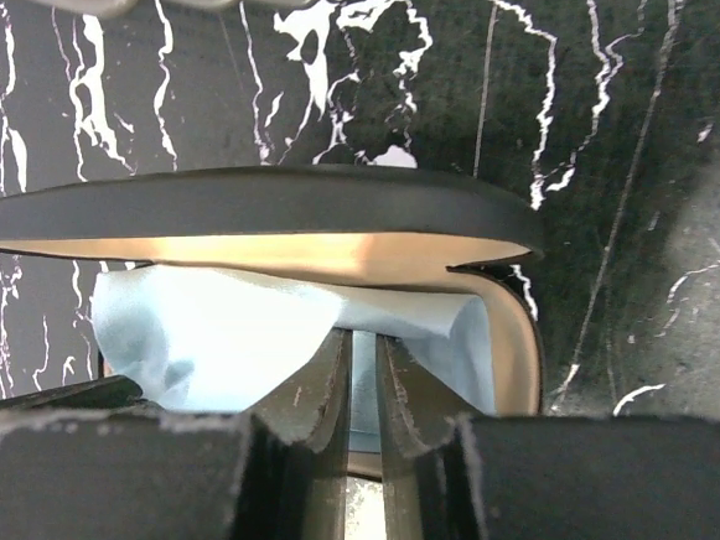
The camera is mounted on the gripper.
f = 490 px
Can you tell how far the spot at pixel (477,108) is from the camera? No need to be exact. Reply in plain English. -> The depth is 130 millimeters.
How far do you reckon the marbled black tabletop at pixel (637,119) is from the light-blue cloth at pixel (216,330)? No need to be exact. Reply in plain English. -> The distance is about 138 millimeters.
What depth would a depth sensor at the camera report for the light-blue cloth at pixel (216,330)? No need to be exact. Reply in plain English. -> The camera is 164 millimeters from the light-blue cloth at pixel (216,330).
